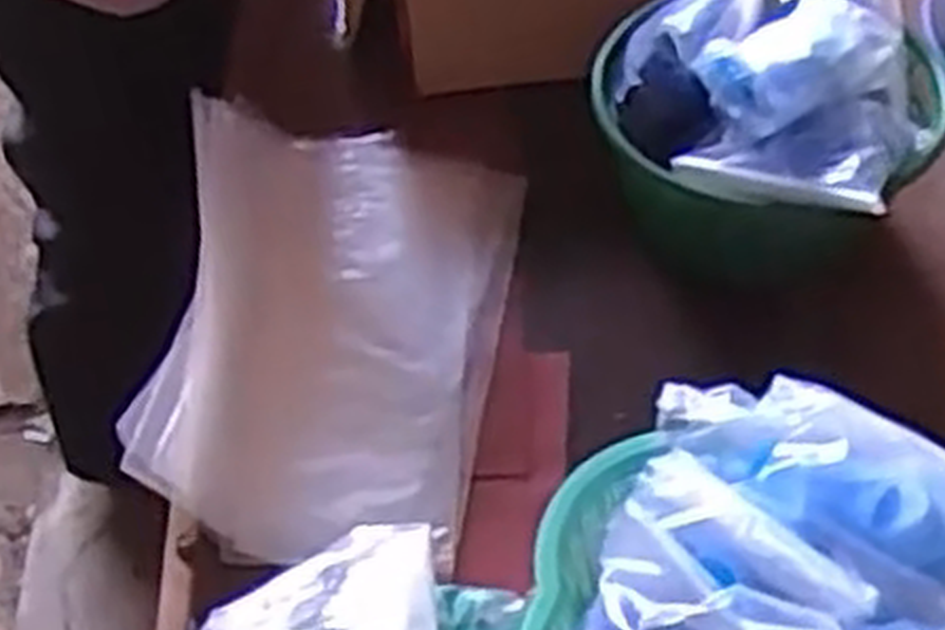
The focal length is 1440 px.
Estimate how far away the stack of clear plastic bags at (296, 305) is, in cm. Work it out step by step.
Endpoints: (366, 135), (277, 567)
Physical size ≈ 26.3 cm
Apparent size = √((366 − 277)² + (567 − 135)²) = 441 px
Depth = focal length × physical size / apparent size = 1440 × 26.3 / 441 = 85.9 cm
